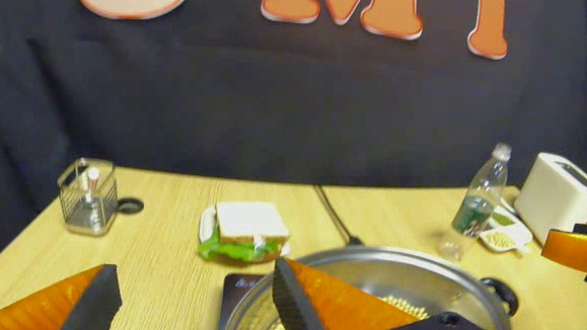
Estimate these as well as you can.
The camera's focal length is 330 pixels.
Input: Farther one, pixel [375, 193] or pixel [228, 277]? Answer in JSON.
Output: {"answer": "pixel [375, 193]"}
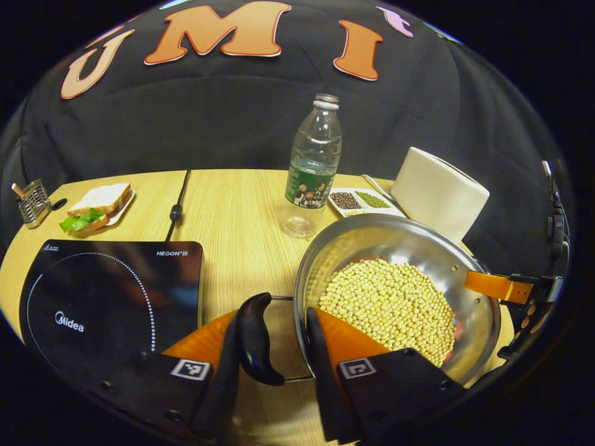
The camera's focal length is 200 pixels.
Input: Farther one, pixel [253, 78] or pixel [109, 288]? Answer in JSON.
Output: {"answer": "pixel [253, 78]"}
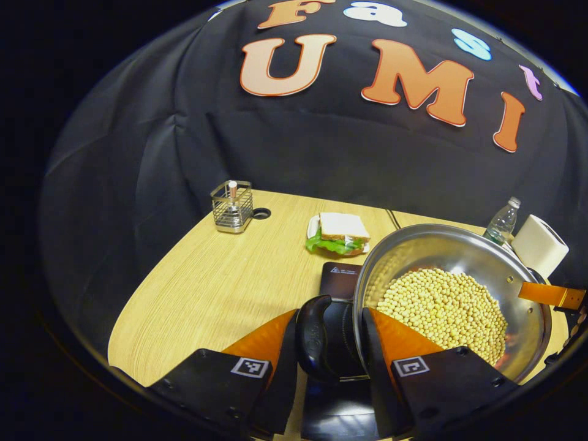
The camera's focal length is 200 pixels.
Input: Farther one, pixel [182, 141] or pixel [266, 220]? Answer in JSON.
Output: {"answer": "pixel [182, 141]"}
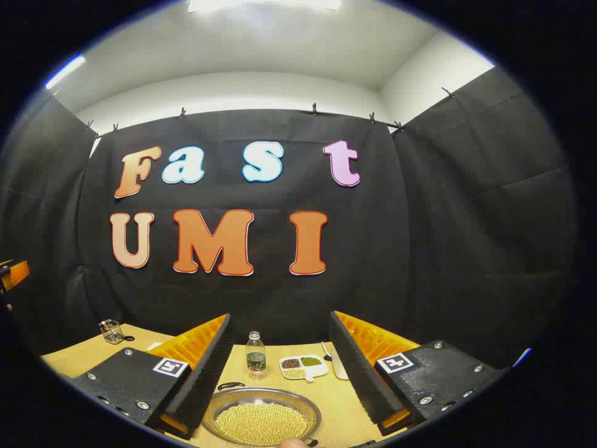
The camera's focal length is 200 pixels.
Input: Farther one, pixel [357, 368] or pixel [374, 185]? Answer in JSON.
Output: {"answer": "pixel [374, 185]"}
